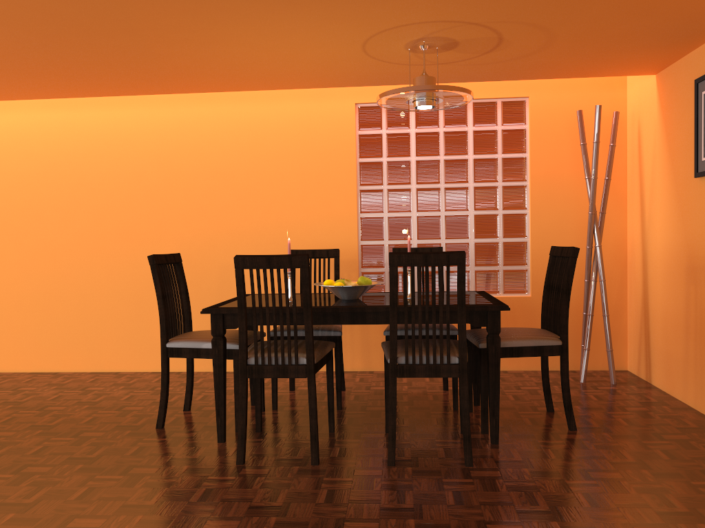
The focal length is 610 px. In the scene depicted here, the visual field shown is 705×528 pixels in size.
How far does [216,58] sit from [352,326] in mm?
1853

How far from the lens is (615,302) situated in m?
3.80

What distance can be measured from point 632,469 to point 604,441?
1.01 feet

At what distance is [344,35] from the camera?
2.58m

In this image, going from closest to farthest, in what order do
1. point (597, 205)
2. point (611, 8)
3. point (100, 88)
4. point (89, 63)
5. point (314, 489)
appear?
1. point (314, 489)
2. point (611, 8)
3. point (89, 63)
4. point (100, 88)
5. point (597, 205)

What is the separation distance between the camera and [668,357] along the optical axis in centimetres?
322

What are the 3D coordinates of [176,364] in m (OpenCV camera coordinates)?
(-1.16, 0.66, 4.03)

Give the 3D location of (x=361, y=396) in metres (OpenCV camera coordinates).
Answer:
(0.05, 0.72, 3.31)

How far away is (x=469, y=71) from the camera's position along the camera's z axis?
3186mm

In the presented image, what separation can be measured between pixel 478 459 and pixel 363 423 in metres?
0.65

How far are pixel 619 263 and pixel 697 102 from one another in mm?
1210

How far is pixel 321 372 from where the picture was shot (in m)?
3.93

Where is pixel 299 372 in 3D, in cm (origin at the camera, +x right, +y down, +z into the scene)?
(-20, 41, 233)

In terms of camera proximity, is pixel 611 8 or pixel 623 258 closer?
pixel 611 8

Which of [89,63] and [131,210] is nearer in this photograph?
[89,63]

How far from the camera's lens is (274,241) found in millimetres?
3947

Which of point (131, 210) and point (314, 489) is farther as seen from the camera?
point (131, 210)

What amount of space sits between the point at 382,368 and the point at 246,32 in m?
2.25

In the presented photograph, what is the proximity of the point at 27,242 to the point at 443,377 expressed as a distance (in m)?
3.13

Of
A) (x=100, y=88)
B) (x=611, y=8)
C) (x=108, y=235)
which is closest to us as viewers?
(x=611, y=8)

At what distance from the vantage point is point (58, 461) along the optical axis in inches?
94.5

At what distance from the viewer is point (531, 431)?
265 cm

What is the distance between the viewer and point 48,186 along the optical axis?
4.05 meters
